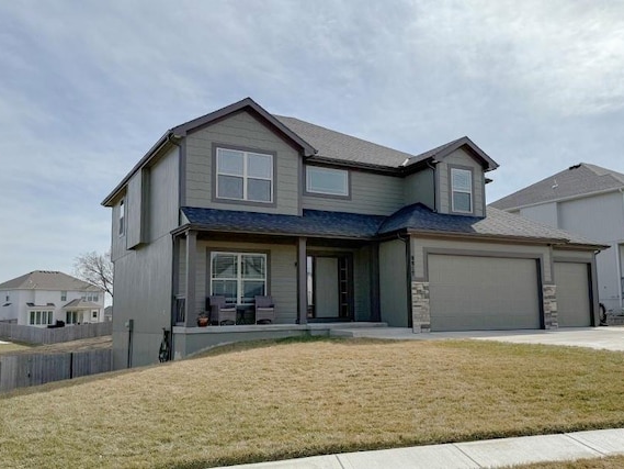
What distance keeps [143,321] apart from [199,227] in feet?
18.7

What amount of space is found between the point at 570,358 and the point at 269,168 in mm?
9405

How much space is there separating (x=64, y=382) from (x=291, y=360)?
13.4 feet

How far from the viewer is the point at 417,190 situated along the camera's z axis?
18.2 m

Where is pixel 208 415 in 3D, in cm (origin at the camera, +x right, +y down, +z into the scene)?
(-124, 218, 668)

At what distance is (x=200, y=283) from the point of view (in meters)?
14.7

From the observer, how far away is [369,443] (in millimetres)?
5813

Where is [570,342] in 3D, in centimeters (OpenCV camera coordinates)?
(565, 235, 1191)

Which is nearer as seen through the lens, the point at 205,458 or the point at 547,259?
the point at 205,458

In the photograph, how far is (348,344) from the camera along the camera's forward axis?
11.6 m

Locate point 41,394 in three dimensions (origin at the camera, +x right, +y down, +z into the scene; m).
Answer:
(-4.20, 2.48, 8.64)

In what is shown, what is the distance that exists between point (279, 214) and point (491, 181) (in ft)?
28.8

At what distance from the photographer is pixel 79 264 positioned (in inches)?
2430

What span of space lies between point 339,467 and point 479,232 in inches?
482

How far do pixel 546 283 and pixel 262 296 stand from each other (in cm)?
907

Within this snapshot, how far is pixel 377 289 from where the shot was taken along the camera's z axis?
651 inches

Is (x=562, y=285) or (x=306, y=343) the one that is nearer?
(x=306, y=343)

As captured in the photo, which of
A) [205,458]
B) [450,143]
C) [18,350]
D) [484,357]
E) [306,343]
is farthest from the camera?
[18,350]

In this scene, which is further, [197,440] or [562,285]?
[562,285]

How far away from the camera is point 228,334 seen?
13.5 meters

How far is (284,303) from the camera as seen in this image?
15.8 metres

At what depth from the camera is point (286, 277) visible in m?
15.9

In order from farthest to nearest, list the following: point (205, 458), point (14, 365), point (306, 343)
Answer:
point (14, 365) → point (306, 343) → point (205, 458)
